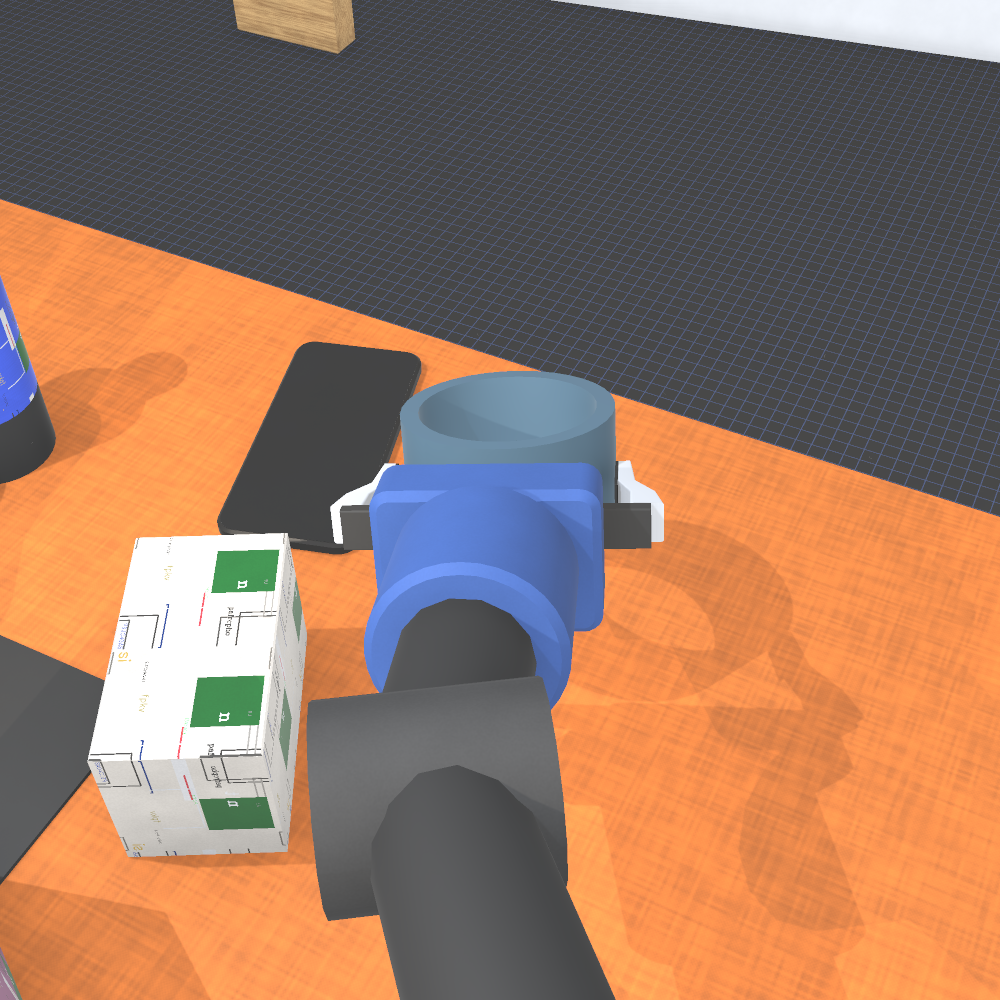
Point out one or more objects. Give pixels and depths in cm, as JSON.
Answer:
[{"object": "box", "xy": [203, 697], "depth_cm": 53.8}]

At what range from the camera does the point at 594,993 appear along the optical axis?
27.8 cm

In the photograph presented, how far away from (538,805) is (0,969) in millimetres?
268

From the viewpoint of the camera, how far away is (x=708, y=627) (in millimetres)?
654

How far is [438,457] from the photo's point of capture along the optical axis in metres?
0.539

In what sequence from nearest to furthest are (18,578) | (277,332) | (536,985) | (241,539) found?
(536,985) < (241,539) < (18,578) < (277,332)

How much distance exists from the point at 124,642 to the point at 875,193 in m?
2.271

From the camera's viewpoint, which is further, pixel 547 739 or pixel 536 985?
pixel 547 739

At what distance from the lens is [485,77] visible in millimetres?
2886

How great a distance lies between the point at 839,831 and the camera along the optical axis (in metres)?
0.576

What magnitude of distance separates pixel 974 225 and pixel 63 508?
2.142m

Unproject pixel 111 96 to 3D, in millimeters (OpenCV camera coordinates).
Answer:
(-829, -861, 2856)

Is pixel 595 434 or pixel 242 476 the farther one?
pixel 242 476

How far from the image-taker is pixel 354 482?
71.6 centimetres

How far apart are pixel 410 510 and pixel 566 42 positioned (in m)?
2.713

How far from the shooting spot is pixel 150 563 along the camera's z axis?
0.589 meters

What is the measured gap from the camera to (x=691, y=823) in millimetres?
580

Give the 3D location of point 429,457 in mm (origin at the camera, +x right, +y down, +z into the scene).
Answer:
(-29, -17, 543)
